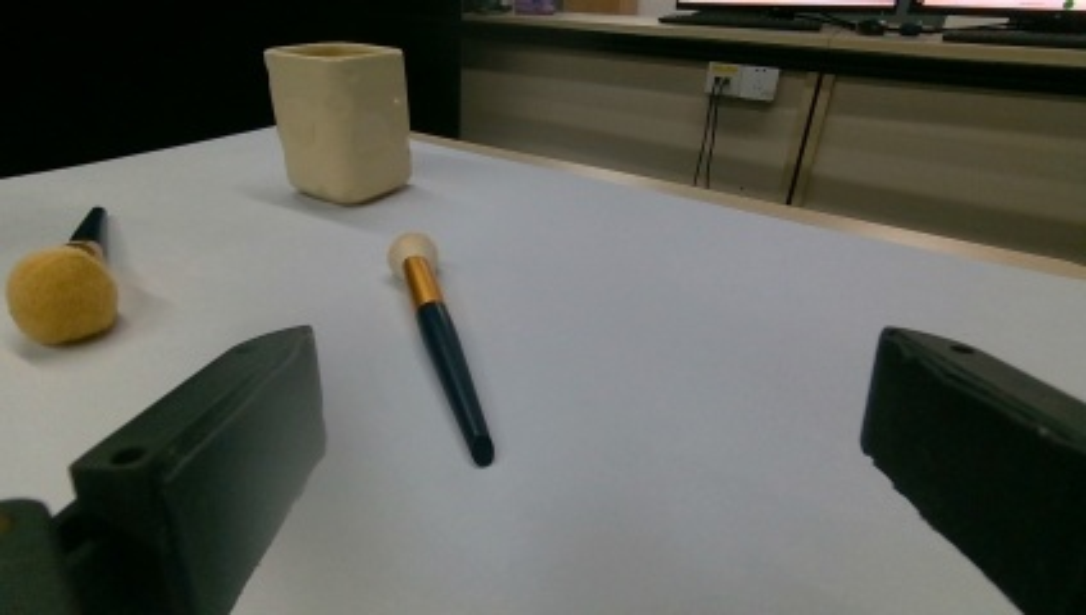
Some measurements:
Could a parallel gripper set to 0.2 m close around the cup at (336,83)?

yes

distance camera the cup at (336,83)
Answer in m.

about 0.385 m

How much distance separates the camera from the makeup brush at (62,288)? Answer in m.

about 0.253 m

